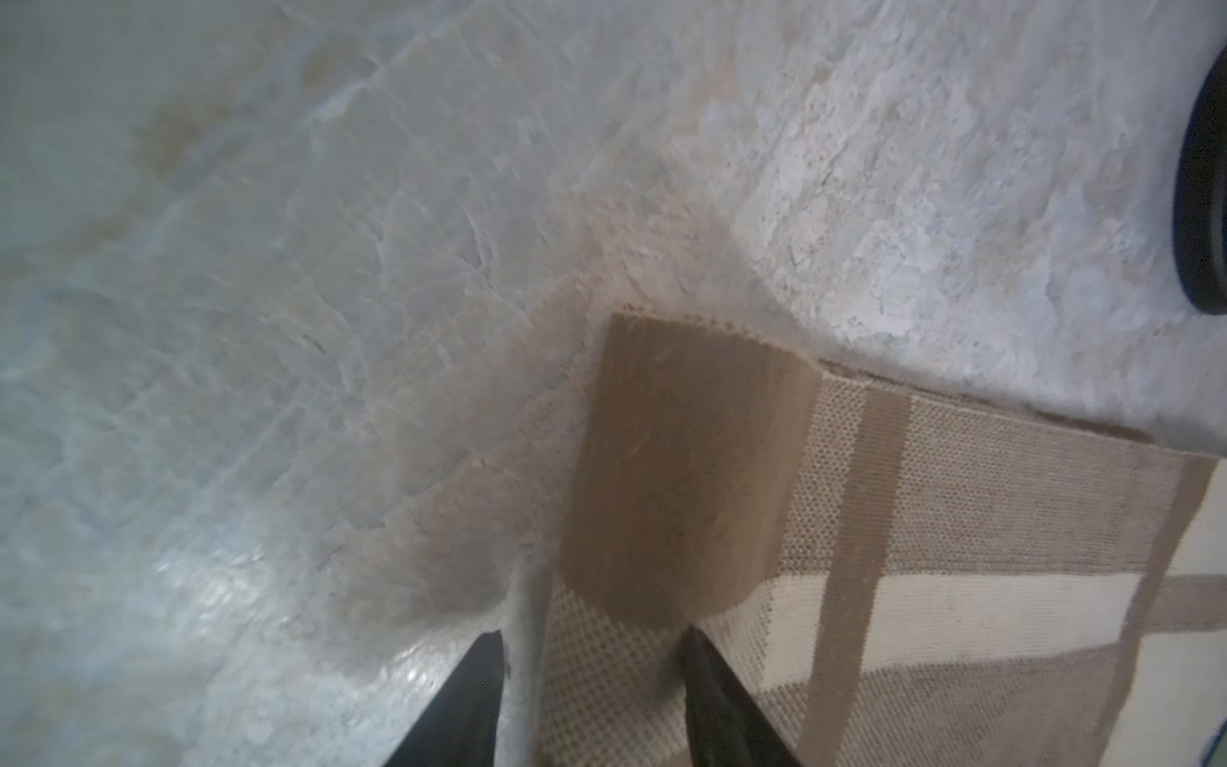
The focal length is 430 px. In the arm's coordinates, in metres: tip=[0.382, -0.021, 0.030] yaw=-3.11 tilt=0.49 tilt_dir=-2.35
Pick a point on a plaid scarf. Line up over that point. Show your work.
Plaid scarf: pixel (929, 505)
Where the gripper would land: (601, 640)
Offset right in the picture ≈ 0.125 m
Offset up in the picture ≈ 0.008 m
Picture right, in the arm's axes = (cos(yaw), sin(yaw)) = (cos(-3.11), sin(-3.11)) = (-1.000, -0.032)
Picture up, in the arm's axes = (-sin(yaw), cos(yaw)) = (0.032, -1.000)
Move = offset right × picture right + offset up × picture up = 0.125 × (-1.000, -0.032) + 0.008 × (0.032, -1.000) = (-0.125, -0.012) m
New position = tip + move = (0.382, -0.021) + (-0.125, -0.012) = (0.257, -0.033) m
Length of the move = √((-0.125)² + (-0.012)²) = 0.126 m
Lined up already (within 0.02 m)? 0.126 ≥ 0.02, so no
